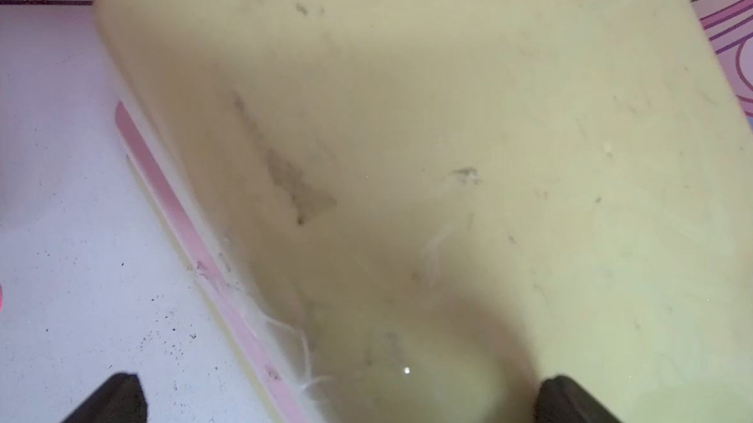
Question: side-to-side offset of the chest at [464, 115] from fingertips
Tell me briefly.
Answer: About 1.1 inches to the right.

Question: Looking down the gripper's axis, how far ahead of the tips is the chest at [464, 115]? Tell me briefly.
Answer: About 1.4 inches.

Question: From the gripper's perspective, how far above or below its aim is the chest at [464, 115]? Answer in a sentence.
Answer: Moving 2.0 inches up aligns it.

